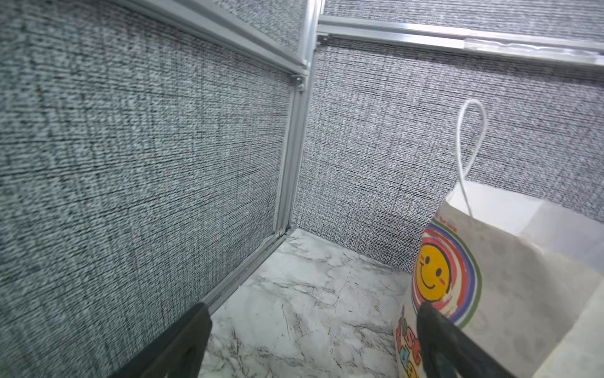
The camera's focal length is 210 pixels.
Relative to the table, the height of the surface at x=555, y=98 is 15.8 inches.
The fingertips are 9.3 inches off the table.
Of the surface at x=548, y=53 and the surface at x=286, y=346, the surface at x=286, y=346 is lower.
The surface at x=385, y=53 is 16.9 inches above the table.
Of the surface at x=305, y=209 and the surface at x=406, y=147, the surface at x=305, y=209 is lower.
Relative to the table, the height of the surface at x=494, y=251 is 9.6 inches.
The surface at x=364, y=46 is 17.2 inches above the table.
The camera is 12.5 inches above the table.
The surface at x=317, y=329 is 0.0 inches above the table.
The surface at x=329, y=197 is 3.8 inches above the table.
